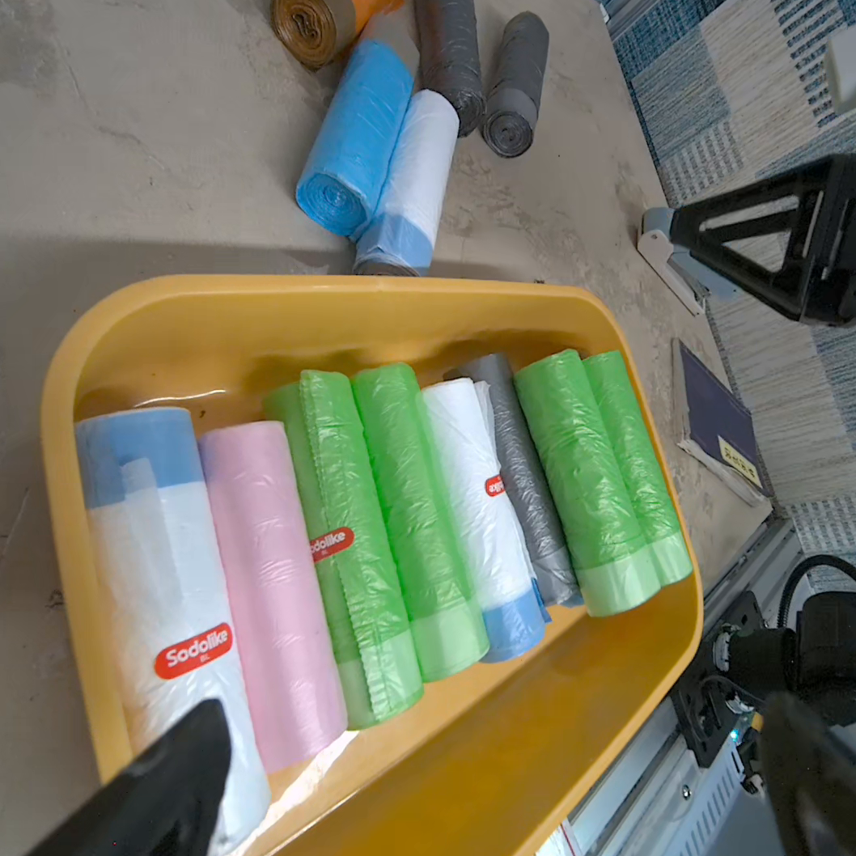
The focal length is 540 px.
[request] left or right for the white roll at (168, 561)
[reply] Easy: left.
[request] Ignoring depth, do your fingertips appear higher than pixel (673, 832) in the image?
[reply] Yes.
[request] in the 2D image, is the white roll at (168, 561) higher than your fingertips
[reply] Yes.
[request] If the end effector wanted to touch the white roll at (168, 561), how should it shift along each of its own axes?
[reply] Move 11.6 cm left, 4.3 cm down and 8.6 cm forward.
